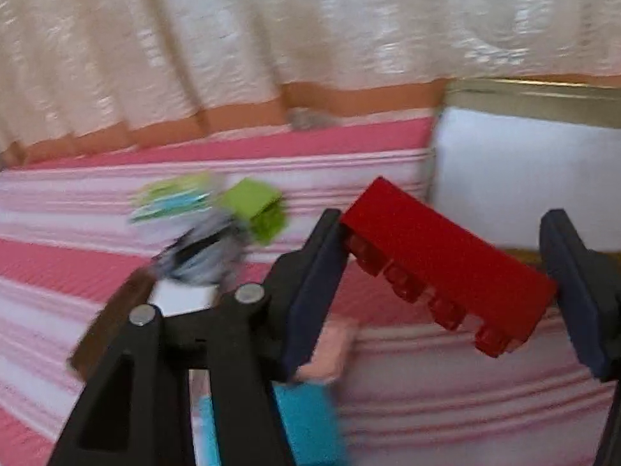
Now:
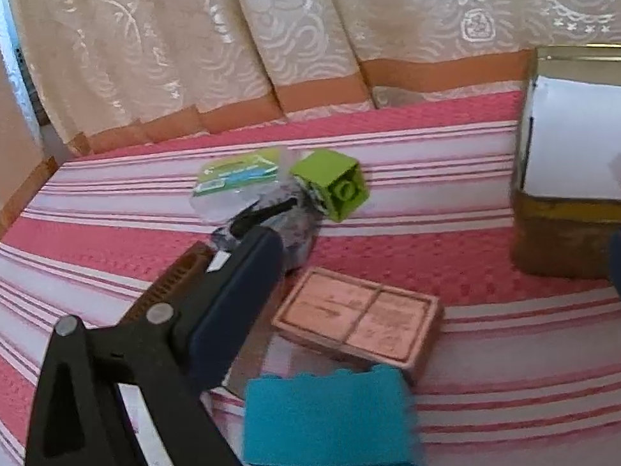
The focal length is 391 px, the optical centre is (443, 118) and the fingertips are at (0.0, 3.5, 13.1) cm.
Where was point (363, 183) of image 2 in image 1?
[284, 210]
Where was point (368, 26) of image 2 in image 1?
[289, 52]
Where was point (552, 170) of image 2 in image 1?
[460, 195]
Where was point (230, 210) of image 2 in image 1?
[166, 235]
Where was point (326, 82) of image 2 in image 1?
[248, 106]
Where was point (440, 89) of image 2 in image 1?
[354, 114]
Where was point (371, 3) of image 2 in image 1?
[293, 31]
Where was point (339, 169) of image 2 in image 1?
[265, 199]
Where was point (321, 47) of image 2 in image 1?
[244, 73]
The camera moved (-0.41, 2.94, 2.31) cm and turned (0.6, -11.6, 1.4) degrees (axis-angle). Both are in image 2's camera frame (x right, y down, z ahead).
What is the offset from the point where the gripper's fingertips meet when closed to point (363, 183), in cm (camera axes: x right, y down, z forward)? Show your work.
In image 1: (284, 210)
Lens distortion: too large to triangulate
Depth ≈ 25.5 cm
Right of the camera ≈ -5.3 cm
Down from the camera ≈ 4.4 cm
Offset = (right, down, depth) - fingertips = (-5.3, 4.4, 25.5) - (0.0, 3.5, 13.1) = (-5.3, 0.9, 12.4) cm
Would closing now pinch that exact spot? no
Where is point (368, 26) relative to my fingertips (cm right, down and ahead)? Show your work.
In image 1: (289, 52)
Lens distortion: small
Corrected for the turn = (289, 52) rotated by (-0.6, 11.6, -1.4) degrees = (374, 62)
Parallax in y = 62 - 26 = 36 px
Pixels from centre = 62 - 118 = -56 px
Depth = (focal length · move down - pixels from centre · move ahead) / parallax = (391 · 2.94 - (-56) · 2.31) / 36 = (1149.54 - (-129.36)) / 36 = 1278.9 / 36 = 35.5 cm
Right of the camera ≈ -7.0 cm
Down from the camera ≈ -8.6 cm
Offset = (right, down, depth) - fingertips = (-7.0, -8.6, 35.5) - (0.0, 3.5, 13.1) = (-7.0, -12.1, 22.4) cm
Would closing now pinch that exact spot? no
